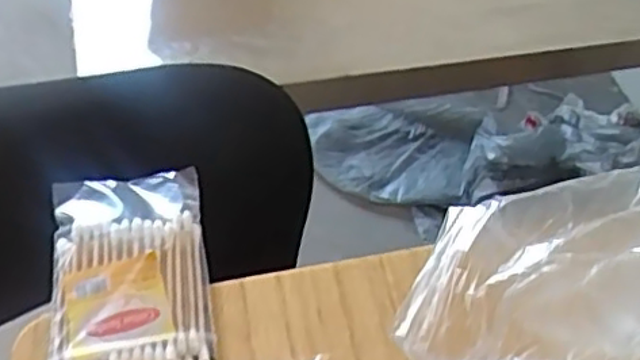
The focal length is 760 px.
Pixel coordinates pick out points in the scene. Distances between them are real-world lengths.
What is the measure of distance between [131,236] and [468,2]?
1.140 ft

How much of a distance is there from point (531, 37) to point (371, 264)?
28.9 centimetres

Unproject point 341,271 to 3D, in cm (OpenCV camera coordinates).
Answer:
(1.0, 4.1, 34.4)

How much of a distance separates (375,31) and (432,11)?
0.048 metres

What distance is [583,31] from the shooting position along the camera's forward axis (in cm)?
56.0

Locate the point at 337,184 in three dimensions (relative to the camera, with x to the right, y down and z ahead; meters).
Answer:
(0.025, 0.007, 1.066)

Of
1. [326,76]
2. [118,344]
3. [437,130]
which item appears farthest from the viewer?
[437,130]

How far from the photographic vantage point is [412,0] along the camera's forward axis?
0.582 meters

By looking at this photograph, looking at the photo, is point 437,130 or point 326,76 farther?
point 437,130

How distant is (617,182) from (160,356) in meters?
0.188

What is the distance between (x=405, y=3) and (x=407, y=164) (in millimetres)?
522

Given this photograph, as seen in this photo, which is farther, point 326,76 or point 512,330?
point 326,76

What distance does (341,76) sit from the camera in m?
0.529

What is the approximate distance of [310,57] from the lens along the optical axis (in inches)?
21.15

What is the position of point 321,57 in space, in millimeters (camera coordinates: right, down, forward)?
(1, -86, 538)

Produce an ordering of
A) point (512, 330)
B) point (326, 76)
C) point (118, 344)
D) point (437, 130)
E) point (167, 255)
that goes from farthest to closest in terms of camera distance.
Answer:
point (437, 130)
point (326, 76)
point (167, 255)
point (118, 344)
point (512, 330)

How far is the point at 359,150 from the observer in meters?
1.100

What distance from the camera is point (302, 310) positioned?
33.0 cm

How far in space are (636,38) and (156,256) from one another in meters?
0.416

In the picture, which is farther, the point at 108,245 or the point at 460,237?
the point at 108,245

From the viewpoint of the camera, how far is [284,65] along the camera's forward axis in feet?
1.734

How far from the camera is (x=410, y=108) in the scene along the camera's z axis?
43.88 inches

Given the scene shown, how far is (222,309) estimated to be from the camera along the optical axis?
33.6 centimetres
